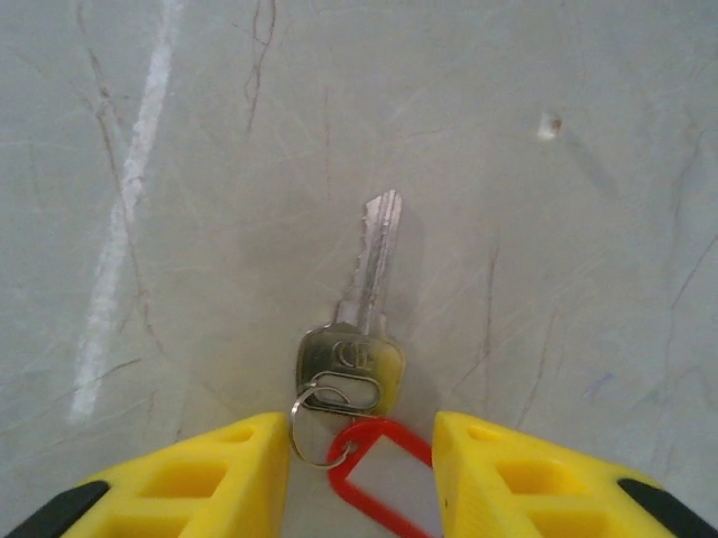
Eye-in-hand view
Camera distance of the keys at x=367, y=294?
10.2 centimeters

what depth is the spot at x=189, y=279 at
9.8 centimeters

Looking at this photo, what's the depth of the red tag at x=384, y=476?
10.6 centimeters

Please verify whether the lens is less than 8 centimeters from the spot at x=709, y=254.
no

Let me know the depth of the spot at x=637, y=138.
10.7 centimeters

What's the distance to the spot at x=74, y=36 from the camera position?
9.2 centimeters

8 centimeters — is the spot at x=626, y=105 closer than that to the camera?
no

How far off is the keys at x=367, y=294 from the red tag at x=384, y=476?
4.5 centimeters

